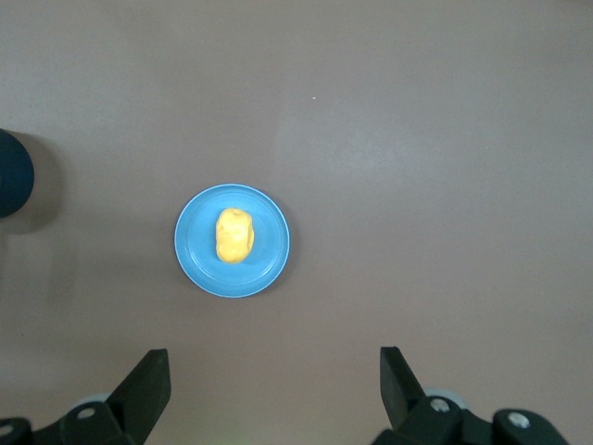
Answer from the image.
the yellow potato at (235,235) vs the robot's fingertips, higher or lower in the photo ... higher
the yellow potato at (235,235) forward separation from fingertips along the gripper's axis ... 42.6 centimeters
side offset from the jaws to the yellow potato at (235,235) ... left by 8.8 centimeters
